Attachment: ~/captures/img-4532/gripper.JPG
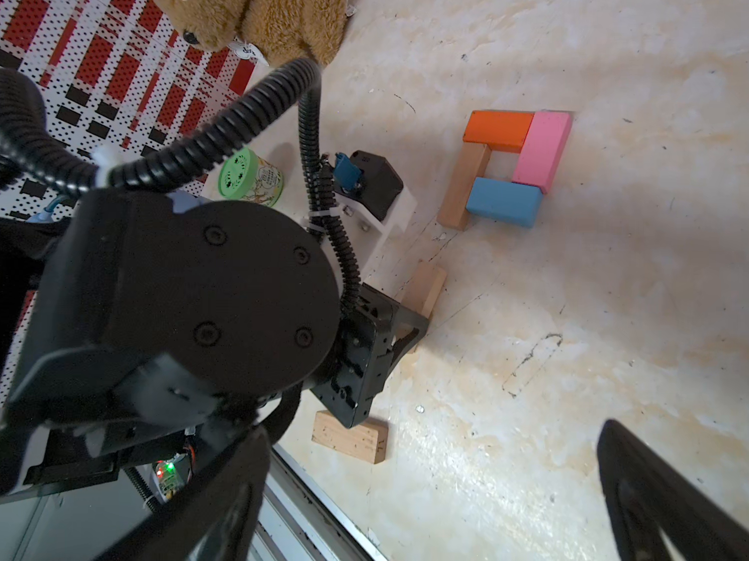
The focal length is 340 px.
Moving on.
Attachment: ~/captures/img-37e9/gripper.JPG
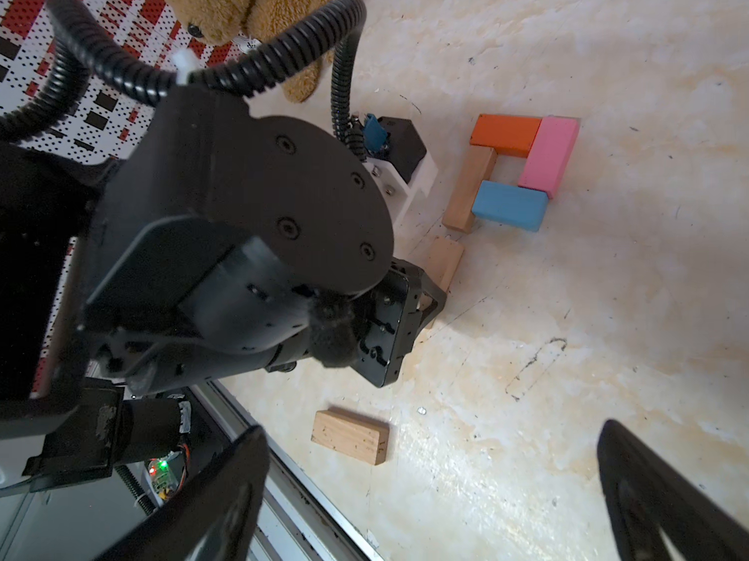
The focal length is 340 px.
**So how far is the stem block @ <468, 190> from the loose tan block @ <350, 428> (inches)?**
8.8 inches or so.

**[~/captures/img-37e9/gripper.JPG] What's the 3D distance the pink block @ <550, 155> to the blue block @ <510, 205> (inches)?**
Straight line: 1.9 inches.

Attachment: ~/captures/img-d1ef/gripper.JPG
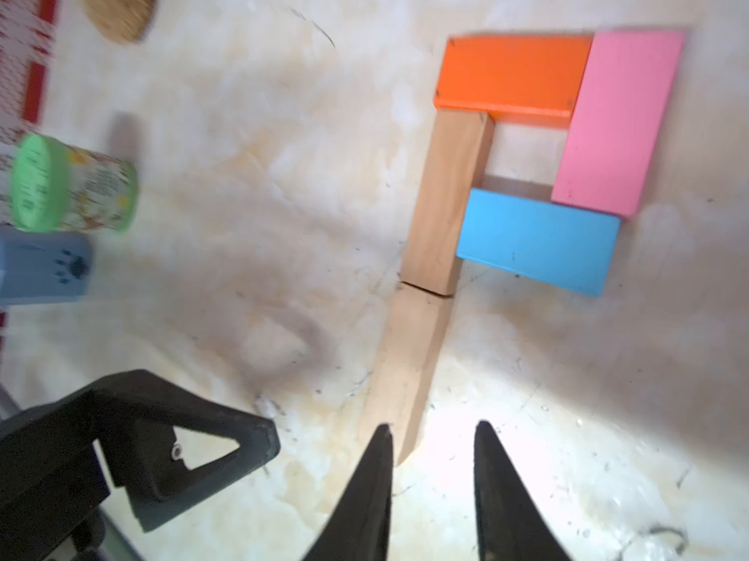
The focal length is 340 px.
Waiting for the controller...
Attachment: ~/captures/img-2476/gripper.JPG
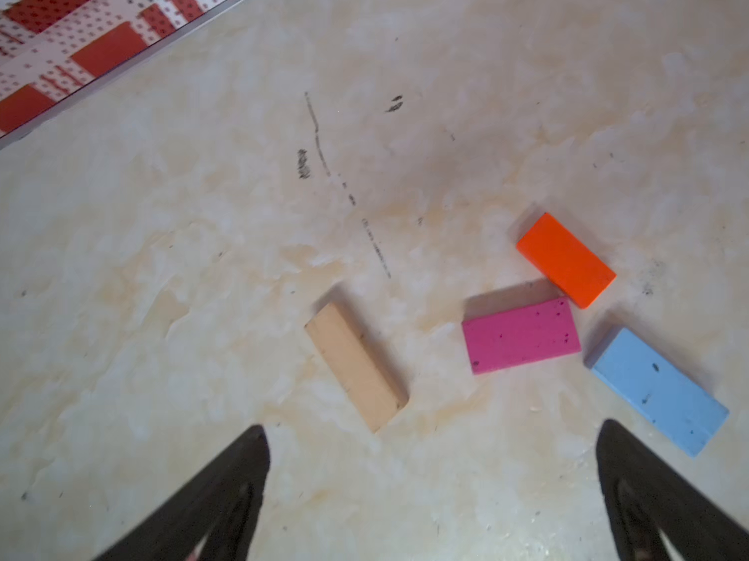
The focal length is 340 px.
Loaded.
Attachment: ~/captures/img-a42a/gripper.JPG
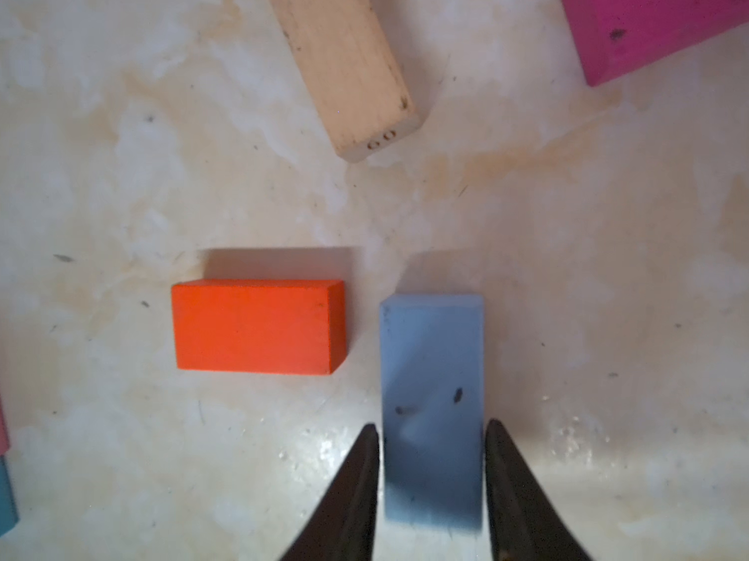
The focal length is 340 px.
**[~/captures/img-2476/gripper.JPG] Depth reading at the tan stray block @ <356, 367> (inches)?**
Depth: 8.0 inches.

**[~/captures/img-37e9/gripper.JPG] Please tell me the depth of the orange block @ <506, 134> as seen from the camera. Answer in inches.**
About 11.7 inches from the camera.

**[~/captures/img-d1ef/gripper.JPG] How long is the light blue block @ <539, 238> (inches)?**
Looks like 2.2 inches.

